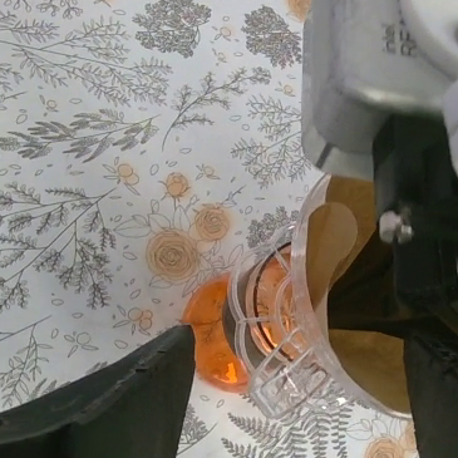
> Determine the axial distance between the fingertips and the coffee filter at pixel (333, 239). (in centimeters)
2.3
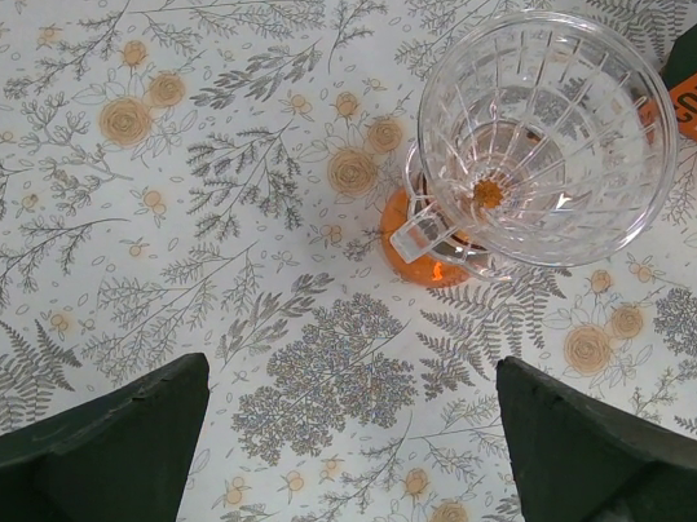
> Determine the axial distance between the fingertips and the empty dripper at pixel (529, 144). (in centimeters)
14.3
